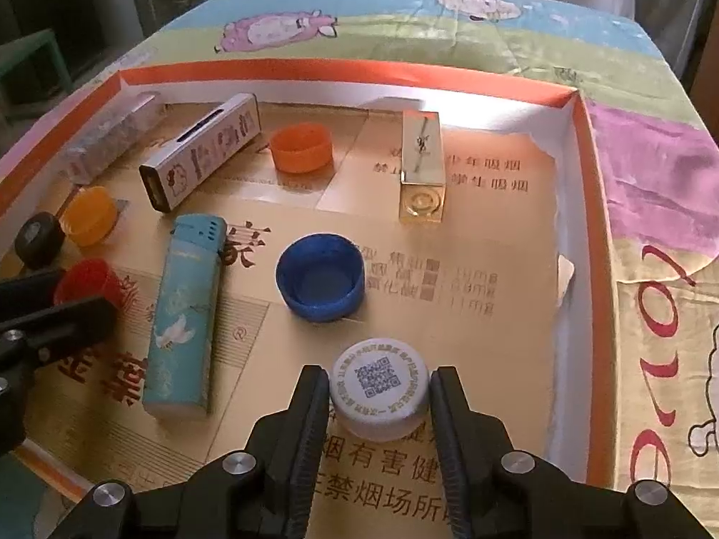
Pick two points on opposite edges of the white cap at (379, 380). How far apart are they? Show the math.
True size ~ 3.0 cm
Opposite edges: (373, 441), (384, 338)
Apparent size = sqrt((384 - 373)**2 + (441 - 338)**2) = 104 px
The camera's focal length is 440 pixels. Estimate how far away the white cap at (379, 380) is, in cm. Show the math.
Distance = focal length * true size / apparent size = 440 * 3.0 / 104 = 12.7 cm
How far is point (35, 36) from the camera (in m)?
0.987
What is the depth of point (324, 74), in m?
0.226
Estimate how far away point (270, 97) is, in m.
0.242
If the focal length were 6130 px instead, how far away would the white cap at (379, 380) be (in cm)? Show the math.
Distance = focal length * true size / apparent size = 6130 * 3.0 / 104 = 176.8 cm
